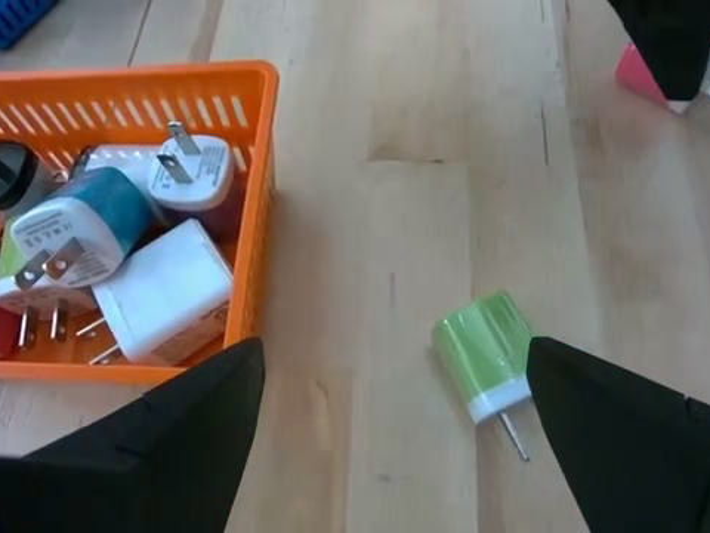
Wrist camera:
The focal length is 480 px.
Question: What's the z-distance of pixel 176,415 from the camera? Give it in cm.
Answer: The camera is 6.8 cm from pixel 176,415.

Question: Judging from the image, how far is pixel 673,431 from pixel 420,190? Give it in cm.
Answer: Around 15.1 cm, point to point.

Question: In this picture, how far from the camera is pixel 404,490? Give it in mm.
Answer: Around 157 mm.

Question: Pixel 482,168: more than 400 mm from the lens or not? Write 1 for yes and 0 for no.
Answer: 0

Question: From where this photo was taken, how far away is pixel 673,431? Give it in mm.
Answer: Its depth is about 64 mm.

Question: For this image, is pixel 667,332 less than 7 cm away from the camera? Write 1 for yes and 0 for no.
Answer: 0

